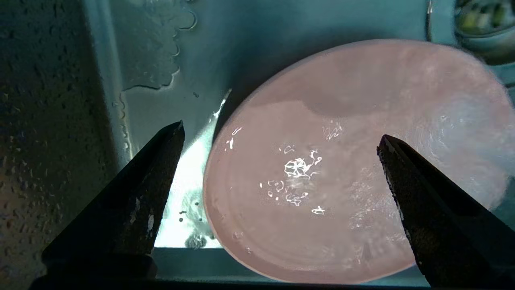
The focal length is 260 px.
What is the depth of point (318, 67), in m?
0.128
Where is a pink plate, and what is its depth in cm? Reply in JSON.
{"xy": [303, 214], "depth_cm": 18.7}
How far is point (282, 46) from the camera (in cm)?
14.8
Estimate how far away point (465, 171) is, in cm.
16.7
